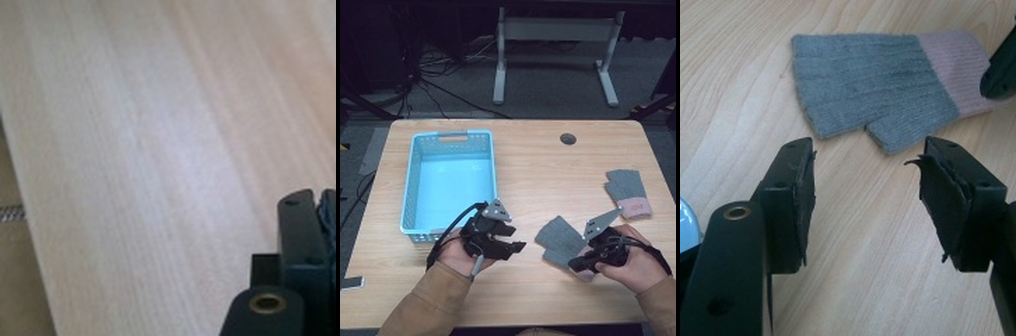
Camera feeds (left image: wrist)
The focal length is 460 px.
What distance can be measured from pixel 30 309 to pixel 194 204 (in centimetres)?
8.3

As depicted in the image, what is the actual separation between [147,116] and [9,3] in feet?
0.32

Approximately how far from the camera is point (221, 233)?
0.504 feet

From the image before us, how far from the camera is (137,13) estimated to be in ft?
0.66

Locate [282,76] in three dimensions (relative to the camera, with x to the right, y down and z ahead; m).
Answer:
(0.041, -0.033, 0.162)

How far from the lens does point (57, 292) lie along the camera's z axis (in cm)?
17.5

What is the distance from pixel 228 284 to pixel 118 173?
0.198 feet

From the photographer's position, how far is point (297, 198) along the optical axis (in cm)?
9.8

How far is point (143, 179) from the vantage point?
0.569ft

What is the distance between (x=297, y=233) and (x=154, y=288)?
3.40 inches

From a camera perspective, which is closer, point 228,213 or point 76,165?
point 228,213

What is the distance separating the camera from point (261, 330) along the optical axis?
0.203 ft

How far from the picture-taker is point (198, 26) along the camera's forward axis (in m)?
0.18

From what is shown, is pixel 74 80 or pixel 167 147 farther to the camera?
pixel 74 80

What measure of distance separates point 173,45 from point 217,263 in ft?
0.29

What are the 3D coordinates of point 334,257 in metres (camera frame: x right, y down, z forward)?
(0.029, 0.016, 0.076)

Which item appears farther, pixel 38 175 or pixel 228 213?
pixel 38 175

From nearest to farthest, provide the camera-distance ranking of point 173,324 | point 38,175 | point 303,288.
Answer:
1. point 303,288
2. point 173,324
3. point 38,175

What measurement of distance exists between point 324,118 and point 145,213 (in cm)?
7.1

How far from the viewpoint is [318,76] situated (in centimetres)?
15.5

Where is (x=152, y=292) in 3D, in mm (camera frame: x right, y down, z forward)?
(-5, 43, 159)

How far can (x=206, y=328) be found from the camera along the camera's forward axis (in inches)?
5.77

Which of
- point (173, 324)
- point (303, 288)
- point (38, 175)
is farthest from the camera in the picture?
point (38, 175)
